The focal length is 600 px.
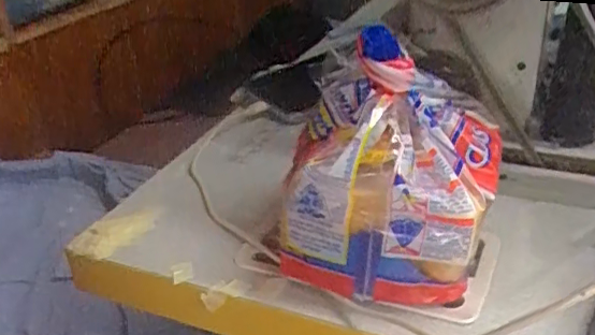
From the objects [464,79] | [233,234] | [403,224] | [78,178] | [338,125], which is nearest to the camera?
[403,224]

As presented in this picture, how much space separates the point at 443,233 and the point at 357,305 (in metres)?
0.064

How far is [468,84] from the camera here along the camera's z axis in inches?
18.01

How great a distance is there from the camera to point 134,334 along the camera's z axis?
0.635 m

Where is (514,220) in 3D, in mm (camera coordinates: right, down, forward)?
(137, 34, 381)

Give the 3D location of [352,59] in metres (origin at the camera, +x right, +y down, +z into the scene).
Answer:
(0.032, -0.062, 0.348)

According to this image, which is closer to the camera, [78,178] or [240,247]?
[240,247]

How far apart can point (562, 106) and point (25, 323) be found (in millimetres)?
581

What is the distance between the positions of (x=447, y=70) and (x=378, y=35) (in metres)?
0.138

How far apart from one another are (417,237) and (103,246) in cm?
21.0

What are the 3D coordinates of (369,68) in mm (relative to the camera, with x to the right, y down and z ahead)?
(40, -55, 335)

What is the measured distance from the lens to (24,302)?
67.0 centimetres

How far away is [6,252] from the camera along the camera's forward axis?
703 millimetres

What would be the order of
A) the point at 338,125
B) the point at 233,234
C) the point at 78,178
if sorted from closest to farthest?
1. the point at 338,125
2. the point at 233,234
3. the point at 78,178

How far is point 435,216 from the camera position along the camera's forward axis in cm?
29.8

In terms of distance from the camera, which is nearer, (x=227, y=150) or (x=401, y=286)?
(x=401, y=286)

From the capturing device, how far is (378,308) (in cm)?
32.7

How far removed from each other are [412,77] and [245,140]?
0.196 metres

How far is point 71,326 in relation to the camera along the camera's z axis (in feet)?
2.132

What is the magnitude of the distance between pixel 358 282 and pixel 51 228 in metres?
0.507

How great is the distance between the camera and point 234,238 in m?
0.389

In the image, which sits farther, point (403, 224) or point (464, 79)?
point (464, 79)

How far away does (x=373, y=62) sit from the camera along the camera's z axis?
13.07 inches
